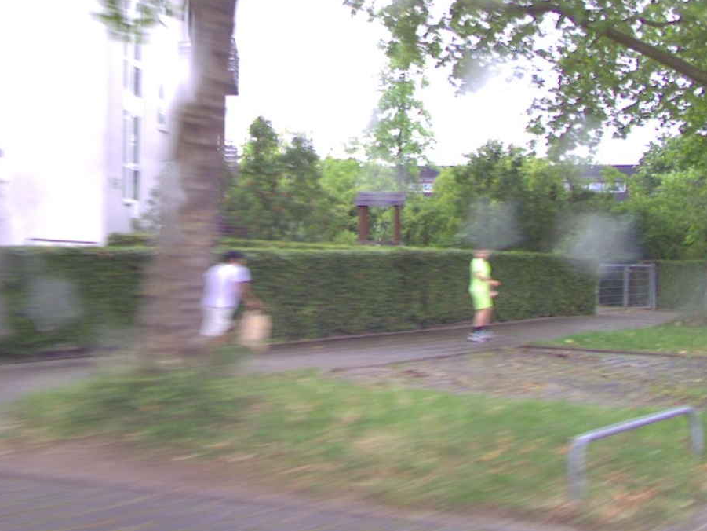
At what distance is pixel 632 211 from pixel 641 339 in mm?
13822

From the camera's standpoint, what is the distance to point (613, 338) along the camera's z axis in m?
14.2

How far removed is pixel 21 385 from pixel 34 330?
1.74 meters

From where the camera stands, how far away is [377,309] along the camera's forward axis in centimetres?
1412

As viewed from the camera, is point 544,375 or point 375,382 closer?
point 375,382

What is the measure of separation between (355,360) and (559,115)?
14136 millimetres

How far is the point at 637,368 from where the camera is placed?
36.8 ft

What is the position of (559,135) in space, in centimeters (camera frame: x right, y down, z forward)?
(619, -384, 2510)

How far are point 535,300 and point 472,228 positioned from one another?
2.66 m

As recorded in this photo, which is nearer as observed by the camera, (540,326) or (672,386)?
(672,386)

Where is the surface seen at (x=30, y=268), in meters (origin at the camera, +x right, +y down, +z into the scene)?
(-3.95, 0.03, 9.11)

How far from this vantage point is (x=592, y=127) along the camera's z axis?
90.3 ft

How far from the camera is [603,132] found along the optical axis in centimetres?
2775

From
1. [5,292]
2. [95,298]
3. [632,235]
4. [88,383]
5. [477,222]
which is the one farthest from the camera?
[632,235]

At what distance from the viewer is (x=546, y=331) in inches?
601

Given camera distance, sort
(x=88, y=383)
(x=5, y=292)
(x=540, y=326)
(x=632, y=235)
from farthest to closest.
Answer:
(x=632, y=235), (x=540, y=326), (x=5, y=292), (x=88, y=383)

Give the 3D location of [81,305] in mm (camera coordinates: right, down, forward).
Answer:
(-3485, 497, 9623)

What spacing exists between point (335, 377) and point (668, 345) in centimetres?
740

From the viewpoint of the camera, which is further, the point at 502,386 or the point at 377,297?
the point at 377,297

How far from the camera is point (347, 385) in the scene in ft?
27.7

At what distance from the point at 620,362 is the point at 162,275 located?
25.7ft

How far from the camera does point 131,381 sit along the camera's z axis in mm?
6195

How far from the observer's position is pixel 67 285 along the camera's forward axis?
950 centimetres
